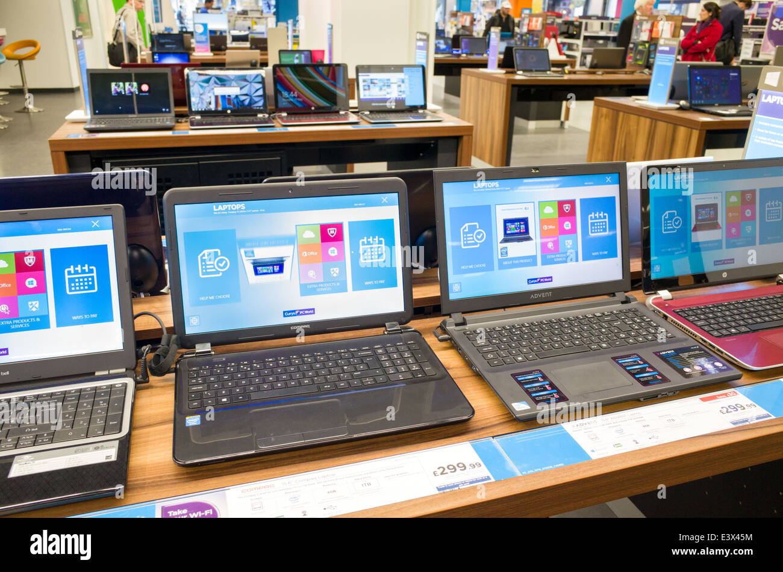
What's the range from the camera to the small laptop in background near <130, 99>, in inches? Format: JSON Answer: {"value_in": 107.9}
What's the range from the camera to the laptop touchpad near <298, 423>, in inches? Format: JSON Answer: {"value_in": 38.7}
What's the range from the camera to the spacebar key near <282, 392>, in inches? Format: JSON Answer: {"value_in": 40.6}
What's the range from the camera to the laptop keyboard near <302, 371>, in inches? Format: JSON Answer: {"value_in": 42.3}
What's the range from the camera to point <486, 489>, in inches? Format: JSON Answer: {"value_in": 36.0}
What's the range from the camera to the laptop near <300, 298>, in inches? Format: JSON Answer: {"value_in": 44.6}
